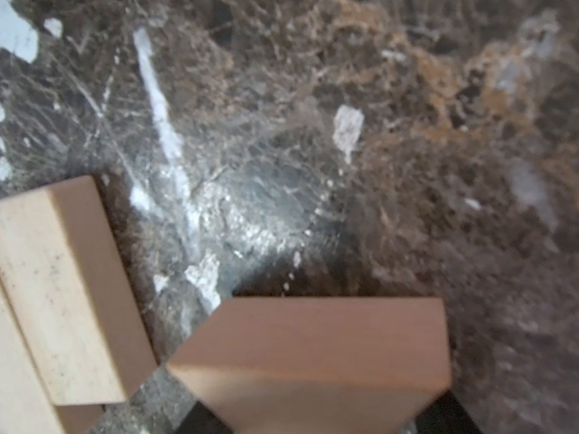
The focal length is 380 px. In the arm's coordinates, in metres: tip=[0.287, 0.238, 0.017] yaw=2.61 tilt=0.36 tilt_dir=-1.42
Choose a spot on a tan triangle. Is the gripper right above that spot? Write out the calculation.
Tan triangle: pixel (313, 365)
Going straight down, the gripper lands at: (325, 398)
Gap right in the image ≈ 0.002 m
Gap up in the image ≈ 0.022 m
Image right, in the arm's axes = (cos(yaw), sin(yaw)) = (cos(2.61), sin(2.61)) = (-0.862, 0.507)
Image up, in the arm's axes = (-sin(yaw), cos(yaw)) = (-0.507, -0.862)
Move = gap right × image right + gap up × image up = 0.002 × (-0.862, 0.507) + 0.022 × (-0.507, -0.862) = (-0.013, -0.018) m
Goal = tip + move = (0.287, 0.238) + (-0.013, -0.018) = (0.274, 0.220) m
Length of the move = √((-0.013)² + (-0.018)²) = 0.022 m
Lined up (within 0.02 m)? 0.022 ≥ 0.02, so no
